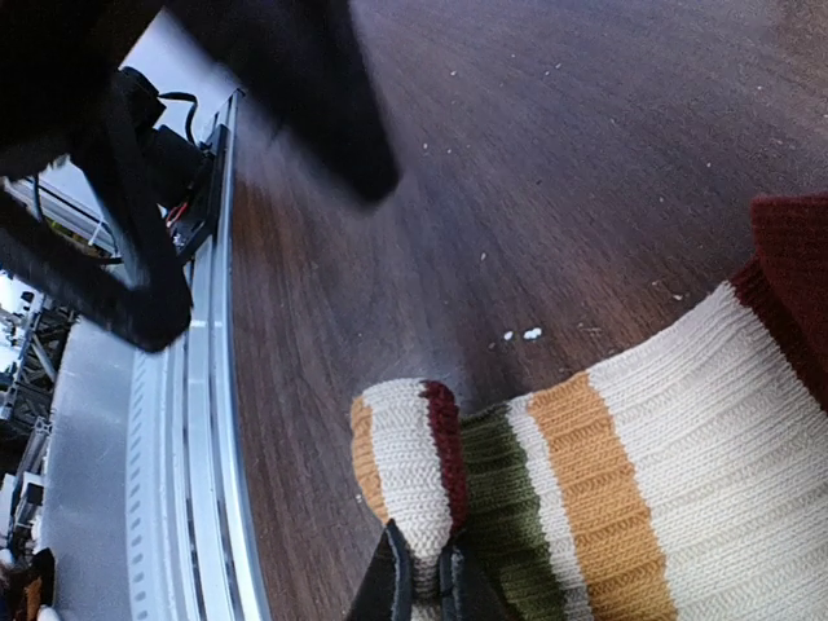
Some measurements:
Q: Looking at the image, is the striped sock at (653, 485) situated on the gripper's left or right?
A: right
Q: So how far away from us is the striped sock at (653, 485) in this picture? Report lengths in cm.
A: 7
